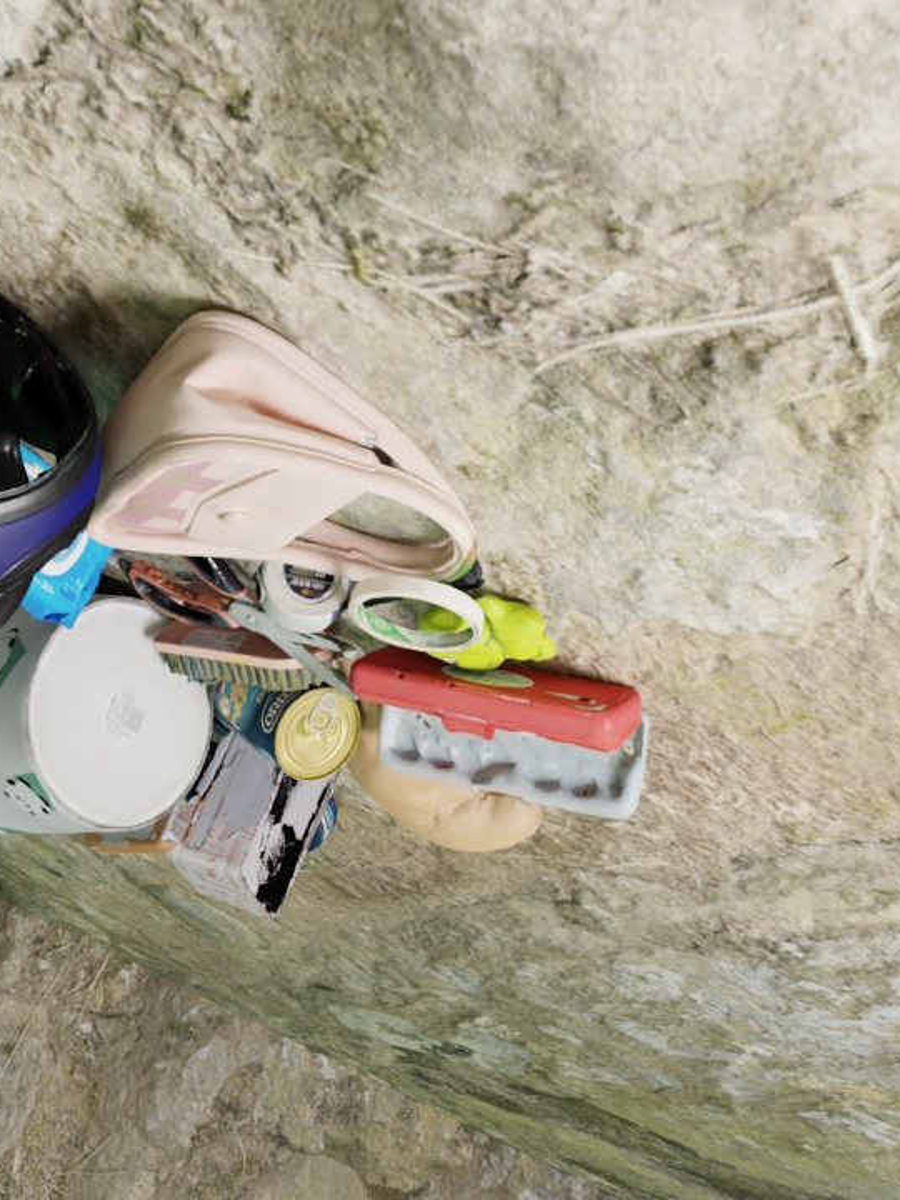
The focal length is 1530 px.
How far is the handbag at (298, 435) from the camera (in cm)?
91.6
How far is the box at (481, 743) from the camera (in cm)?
107.3
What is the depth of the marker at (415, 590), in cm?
101.5
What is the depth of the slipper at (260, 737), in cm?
147.6
